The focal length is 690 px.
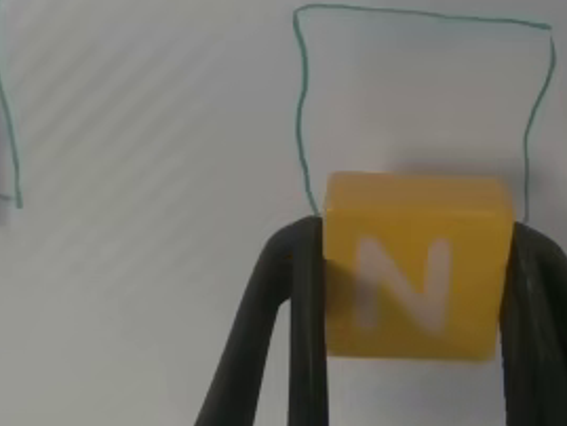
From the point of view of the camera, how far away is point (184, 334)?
0.164m

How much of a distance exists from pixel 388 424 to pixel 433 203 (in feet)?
0.257

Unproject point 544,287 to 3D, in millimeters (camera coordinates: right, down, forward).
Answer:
(40, 11, 100)

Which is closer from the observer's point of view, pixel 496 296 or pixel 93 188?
pixel 496 296

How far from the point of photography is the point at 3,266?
0.537 ft

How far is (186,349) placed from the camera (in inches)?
6.52

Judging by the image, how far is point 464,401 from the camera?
162 mm

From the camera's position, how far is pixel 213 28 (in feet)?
0.453

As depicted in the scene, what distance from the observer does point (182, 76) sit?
0.467 feet

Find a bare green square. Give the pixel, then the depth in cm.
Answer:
(422, 100), 13.7 cm

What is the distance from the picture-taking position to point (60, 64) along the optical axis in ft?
0.475

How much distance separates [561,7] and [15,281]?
0.132m

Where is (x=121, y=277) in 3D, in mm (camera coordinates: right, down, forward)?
(-37, 15, 161)

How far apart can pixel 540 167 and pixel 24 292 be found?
0.393ft

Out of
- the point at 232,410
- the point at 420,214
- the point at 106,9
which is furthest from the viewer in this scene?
the point at 106,9

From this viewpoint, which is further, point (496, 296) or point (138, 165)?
point (138, 165)

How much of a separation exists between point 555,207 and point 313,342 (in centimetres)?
7.4

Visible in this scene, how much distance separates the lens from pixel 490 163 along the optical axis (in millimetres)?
140
